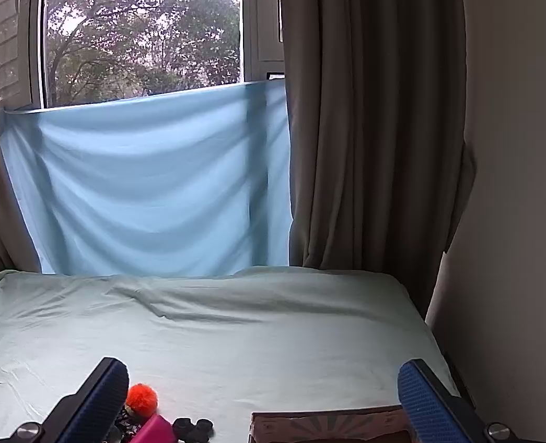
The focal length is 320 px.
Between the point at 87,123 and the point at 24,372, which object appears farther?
the point at 87,123

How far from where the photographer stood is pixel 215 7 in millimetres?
955

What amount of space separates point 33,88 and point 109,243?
0.777 meters

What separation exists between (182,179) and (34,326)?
0.731 metres

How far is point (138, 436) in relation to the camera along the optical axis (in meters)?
0.444

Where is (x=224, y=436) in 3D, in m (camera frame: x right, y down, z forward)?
(-0.092, 0.410, 0.511)

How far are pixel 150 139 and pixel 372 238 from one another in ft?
2.789

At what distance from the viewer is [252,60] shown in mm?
1014

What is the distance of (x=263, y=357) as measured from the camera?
71.1cm

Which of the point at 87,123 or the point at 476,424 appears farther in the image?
the point at 87,123

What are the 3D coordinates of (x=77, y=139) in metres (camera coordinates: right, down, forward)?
(-0.750, -0.350, 1.063)

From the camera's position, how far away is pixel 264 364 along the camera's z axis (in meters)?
0.689

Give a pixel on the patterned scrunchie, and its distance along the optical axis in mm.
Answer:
(127, 418), 496 mm

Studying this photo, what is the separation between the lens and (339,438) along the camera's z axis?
48.4 centimetres

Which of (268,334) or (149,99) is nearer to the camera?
(268,334)

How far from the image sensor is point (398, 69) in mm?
833

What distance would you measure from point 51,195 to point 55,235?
0.188 m

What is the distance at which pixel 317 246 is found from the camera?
0.994 metres
